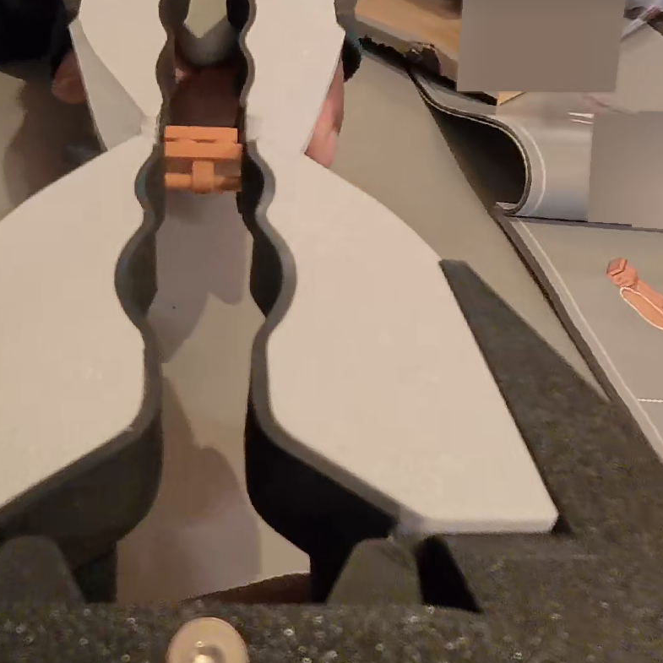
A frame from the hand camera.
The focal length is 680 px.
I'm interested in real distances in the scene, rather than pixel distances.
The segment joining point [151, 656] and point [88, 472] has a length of 2 centimetres.
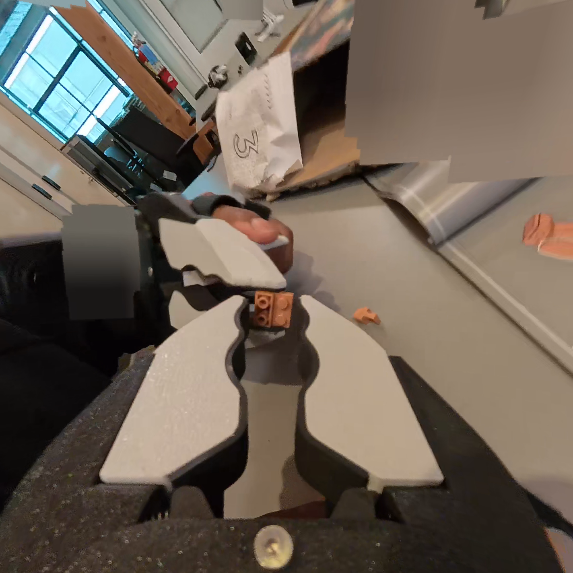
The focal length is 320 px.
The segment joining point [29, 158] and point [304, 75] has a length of 376 centimetres.
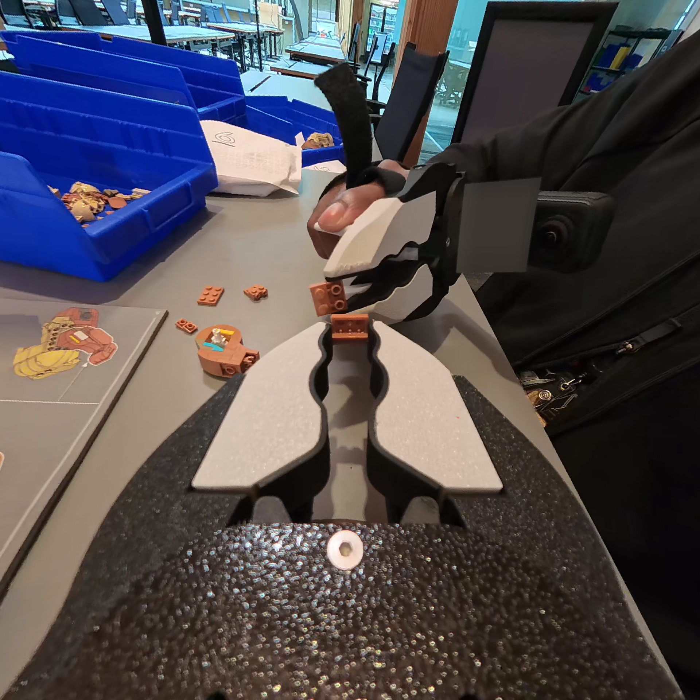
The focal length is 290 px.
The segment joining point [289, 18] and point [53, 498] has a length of 724 centimetres.
